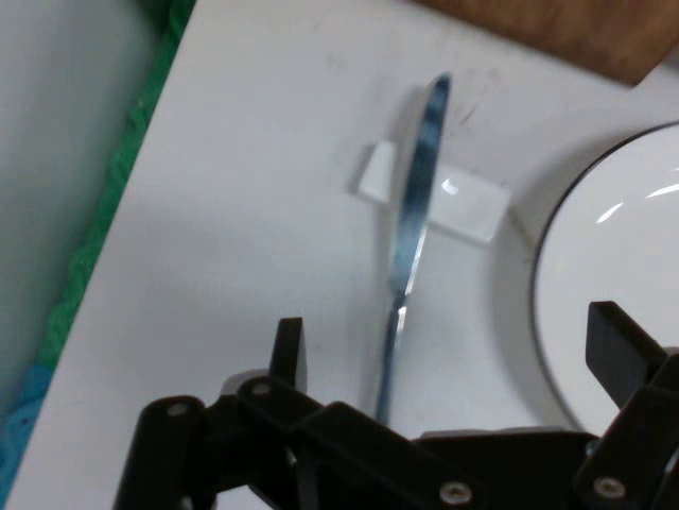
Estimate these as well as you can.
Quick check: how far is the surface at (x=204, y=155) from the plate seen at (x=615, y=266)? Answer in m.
0.223 meters
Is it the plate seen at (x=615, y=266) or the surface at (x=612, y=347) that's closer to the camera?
The surface at (x=612, y=347)
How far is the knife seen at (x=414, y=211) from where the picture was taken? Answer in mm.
326 millimeters
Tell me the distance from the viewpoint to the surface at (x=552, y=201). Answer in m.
0.336 meters
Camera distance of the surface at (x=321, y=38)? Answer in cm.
36.3 centimeters
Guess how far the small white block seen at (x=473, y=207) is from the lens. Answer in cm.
32.2 centimeters
